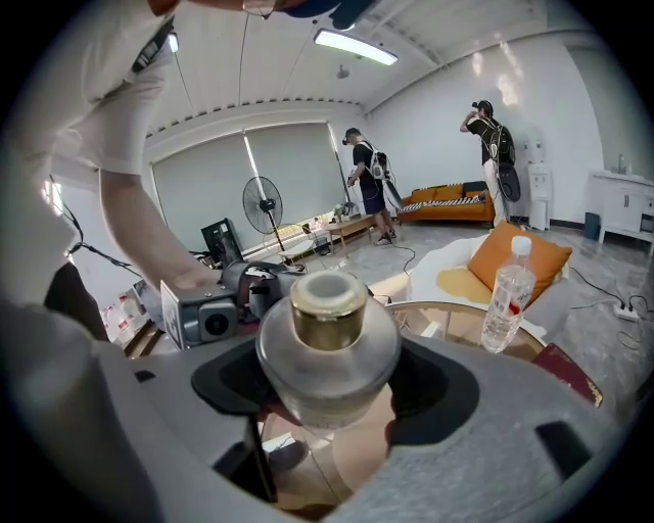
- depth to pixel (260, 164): 2.45 metres
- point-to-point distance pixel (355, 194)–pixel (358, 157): 1.62 metres
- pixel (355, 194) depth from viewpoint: 3.41 metres
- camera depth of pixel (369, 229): 3.12 metres
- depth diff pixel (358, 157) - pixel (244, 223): -0.73 metres
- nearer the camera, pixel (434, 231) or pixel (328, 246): pixel (434, 231)
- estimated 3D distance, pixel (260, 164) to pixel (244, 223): 1.12 metres
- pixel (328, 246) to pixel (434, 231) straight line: 1.94 metres
